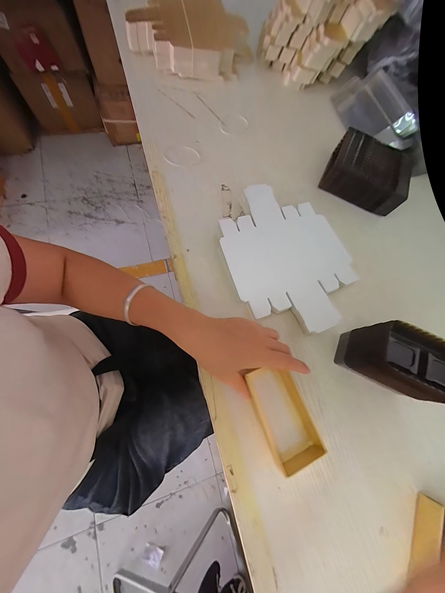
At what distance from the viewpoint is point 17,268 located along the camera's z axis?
0.701 feet

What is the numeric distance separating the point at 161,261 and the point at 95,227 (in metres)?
0.400

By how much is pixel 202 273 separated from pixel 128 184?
1.204m

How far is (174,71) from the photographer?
44.8 cm

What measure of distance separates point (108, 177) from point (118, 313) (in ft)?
4.204

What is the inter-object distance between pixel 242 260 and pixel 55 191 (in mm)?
1316

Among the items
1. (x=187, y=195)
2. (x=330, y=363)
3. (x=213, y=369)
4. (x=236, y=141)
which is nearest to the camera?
(x=213, y=369)

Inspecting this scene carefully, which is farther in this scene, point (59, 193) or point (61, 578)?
point (59, 193)

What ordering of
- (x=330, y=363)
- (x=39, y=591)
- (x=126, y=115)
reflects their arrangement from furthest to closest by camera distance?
1. (x=126, y=115)
2. (x=39, y=591)
3. (x=330, y=363)

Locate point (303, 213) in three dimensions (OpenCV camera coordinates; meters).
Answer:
(0.137, -0.141, 0.363)

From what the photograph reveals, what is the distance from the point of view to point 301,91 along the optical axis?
0.509 m

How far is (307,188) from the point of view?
40.9cm

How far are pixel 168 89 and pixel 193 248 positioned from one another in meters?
0.395

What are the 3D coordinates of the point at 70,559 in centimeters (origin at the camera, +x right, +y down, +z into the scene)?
(-52.1, 90.5, 73.9)

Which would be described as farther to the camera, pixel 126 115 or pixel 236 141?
pixel 126 115

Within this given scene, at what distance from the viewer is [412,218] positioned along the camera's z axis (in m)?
0.404

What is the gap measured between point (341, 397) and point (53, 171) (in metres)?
1.623

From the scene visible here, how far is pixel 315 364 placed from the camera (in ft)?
1.028

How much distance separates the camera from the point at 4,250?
20.3cm

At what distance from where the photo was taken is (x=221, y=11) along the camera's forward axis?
1.677 ft

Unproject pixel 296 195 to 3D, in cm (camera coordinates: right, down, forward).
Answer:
(13.9, -19.0, 40.2)

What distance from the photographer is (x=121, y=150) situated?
3.992 feet

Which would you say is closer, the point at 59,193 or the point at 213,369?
the point at 213,369
